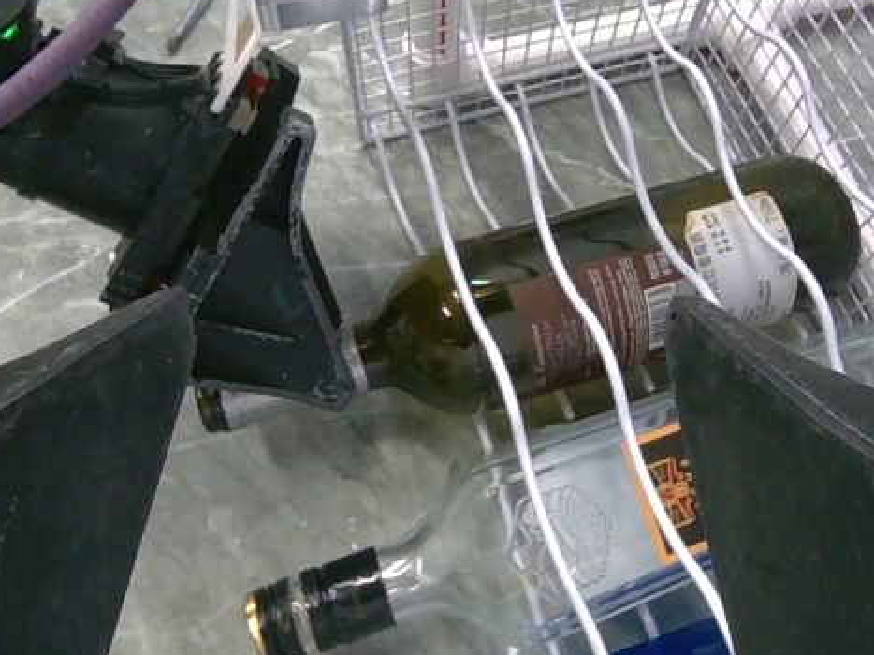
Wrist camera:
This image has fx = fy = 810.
### Along the gripper's pointing direction, would the rack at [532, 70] lie beyond a 400 millimeters advance?
A: Yes B: No
B: No

### What lateral offset separates the maroon label at [626, 281] from the gripper's fingertips?
A: 74 millimeters left B: 74 millimeters right
B: 74 millimeters right

### Tell me the distance between the camera and the bottle at [466, 569].
A: 331 millimeters B: 166 millimeters C: 658 millimeters D: 84 millimeters
A: 331 millimeters

### What forward distance along the gripper's axis separates the fingertips from the maroon label at [626, 281]?
A: 168 millimeters B: 71 millimeters C: 109 millimeters
C: 109 millimeters

### For the rack, what's the left/right correction for the gripper?
A: 47 millimeters right B: 47 millimeters left
A: 47 millimeters right

